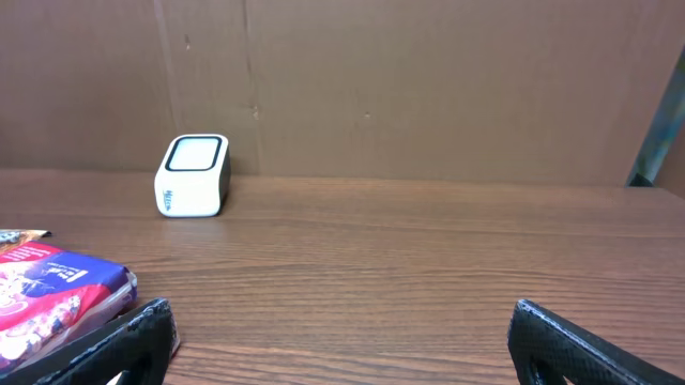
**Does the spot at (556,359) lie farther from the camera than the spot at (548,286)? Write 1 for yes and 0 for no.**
0

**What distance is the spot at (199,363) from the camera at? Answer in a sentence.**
I'd estimate 0.288 m.

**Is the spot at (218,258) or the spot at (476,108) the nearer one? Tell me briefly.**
The spot at (218,258), I think.

